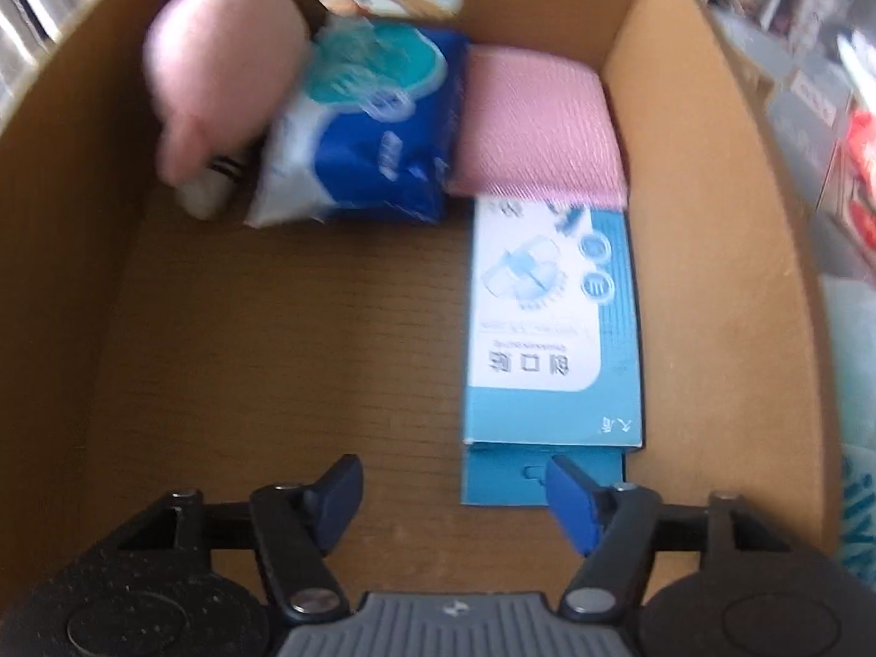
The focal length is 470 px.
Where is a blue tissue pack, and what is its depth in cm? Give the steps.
Location: (551, 353)
Opposite edges: (467, 351), (639, 355)
Span in the image = √((639 − 467)² + (355 − 351)²) = 172 px
Actual span ≈ 7.1 cm
Depth = focal length × actual span / span in the image = 470 × 7.1 / 172 = 19.4 cm
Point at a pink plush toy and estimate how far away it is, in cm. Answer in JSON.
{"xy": [225, 51], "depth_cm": 14.9}
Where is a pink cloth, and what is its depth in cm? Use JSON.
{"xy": [538, 135], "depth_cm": 21.4}
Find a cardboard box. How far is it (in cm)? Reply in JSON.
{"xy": [134, 350], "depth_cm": 19.6}
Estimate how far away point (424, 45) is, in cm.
19.6
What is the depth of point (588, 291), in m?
0.20
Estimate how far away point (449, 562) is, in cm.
17.8
